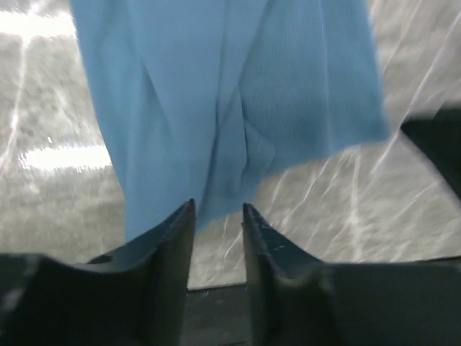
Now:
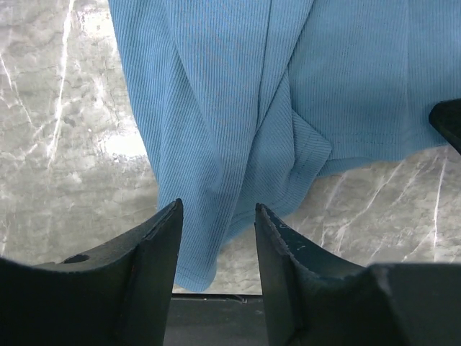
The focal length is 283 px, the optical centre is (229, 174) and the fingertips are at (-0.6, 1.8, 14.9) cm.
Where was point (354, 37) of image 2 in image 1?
[289, 60]
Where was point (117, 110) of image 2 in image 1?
[80, 120]
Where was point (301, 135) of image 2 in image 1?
[251, 140]
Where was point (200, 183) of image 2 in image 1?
[168, 186]
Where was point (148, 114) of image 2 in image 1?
[113, 122]
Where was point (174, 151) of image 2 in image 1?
[141, 156]
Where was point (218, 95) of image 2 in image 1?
[182, 105]
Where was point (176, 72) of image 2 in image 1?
[142, 83]
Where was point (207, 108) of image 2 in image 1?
[173, 116]
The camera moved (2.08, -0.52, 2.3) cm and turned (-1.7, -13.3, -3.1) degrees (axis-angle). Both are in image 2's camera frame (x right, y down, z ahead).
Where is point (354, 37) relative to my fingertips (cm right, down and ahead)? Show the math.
Match in image 1: (289, 60)
Lens distortion: small, but the parallax is too slight for a reliable depth
Depth ≈ 16.8 cm
Right of the camera = (x - centre x) * depth / focal length = (354 - 229) * 16.8 / 283 = 7.4 cm
Down from the camera = (y - centre y) * depth / focal length = (37 - 174) * 16.8 / 283 = -8.1 cm
Offset = (right, down, depth) - fingertips = (7.4, -8.1, 16.8) - (-0.6, 1.8, 14.9) = (8.0, -9.9, 1.9) cm
Would the fingertips close on that exact spot? no
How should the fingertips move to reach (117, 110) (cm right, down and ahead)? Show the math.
Match in image 1: (80, 120)
Lens distortion: small
Without the rotation = (80, 120) rotated by (1.7, 13.3, 3.1) degrees = (158, 111)
Parallax in x = 158 - 117 = 41 px
Pixels from centre = 158 - 229 = -71 px
Depth = (focal length * move right - pixels from centre * move ahead) / parallax = (283 * 2.08 - (-71) * 2.3) / 41 = (588.64 - (-163.3)) / 41 = 751.94 / 41 = 18.3 cm
Right of the camera = (x - centre x) * depth / focal length = (117 - 229) * 18.3 / 283 = -7.2 cm
Down from the camera = (y - centre y) * depth / focal length = (110 - 174) * 18.3 / 283 = -4.1 cm
Offset = (right, down, depth) - fingertips = (-7.2, -4.1, 18.3) - (-0.6, 1.8, 14.9) = (-6.6, -5.9, 3.4) cm
Would the fingertips close on that exact spot? no
